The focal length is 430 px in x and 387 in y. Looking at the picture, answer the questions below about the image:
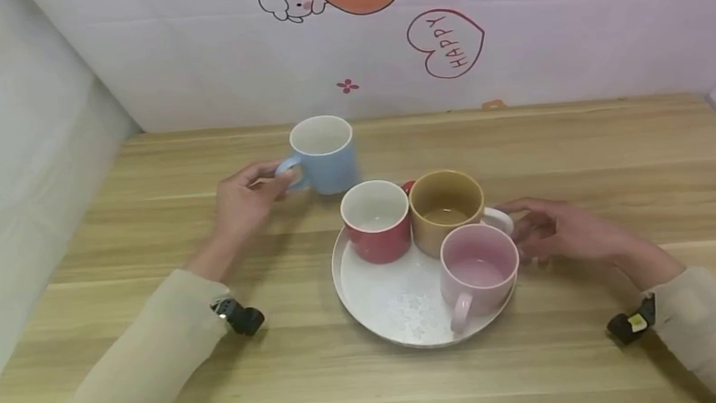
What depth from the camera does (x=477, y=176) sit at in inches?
25.27

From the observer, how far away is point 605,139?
642 millimetres

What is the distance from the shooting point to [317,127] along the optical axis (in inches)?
21.77

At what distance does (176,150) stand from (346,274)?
1.387 ft

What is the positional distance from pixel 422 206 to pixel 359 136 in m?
0.224

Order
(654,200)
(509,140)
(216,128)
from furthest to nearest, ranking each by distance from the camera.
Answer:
(216,128), (509,140), (654,200)

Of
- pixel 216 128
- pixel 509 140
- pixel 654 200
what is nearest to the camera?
pixel 654 200

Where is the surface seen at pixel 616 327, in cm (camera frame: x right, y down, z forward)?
(27.8, 15.0, 46.5)

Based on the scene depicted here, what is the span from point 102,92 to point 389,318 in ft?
1.947

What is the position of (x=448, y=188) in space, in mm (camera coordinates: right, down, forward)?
(107, -16, 505)

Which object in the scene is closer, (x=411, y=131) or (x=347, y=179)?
(x=347, y=179)

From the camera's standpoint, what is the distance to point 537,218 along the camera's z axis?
534 millimetres

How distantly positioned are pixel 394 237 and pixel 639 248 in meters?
0.263

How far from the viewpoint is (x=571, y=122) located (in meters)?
0.675

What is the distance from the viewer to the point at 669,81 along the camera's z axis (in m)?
0.660

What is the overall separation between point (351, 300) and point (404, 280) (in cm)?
6.8

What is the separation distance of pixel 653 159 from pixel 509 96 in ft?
0.803

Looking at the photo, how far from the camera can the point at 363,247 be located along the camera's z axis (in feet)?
1.804

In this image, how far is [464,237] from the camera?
0.475 meters

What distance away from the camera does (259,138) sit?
30.65 inches

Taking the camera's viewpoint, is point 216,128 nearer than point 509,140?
No

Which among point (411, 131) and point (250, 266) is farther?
point (411, 131)

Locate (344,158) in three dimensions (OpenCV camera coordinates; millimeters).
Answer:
(-18, -65, 587)
